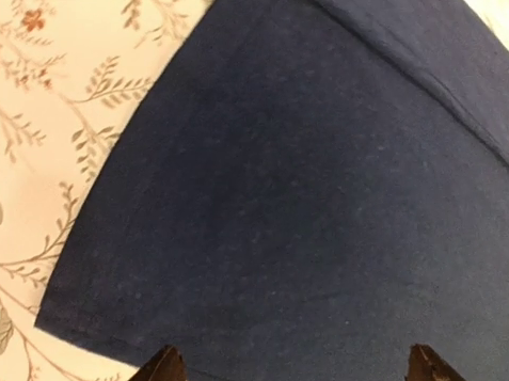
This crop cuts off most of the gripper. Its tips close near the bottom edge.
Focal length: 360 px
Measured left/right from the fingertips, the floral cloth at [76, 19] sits 0.113 m left.
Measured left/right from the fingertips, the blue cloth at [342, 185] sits 0.026 m right.
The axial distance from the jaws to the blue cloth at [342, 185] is 0.121 m.
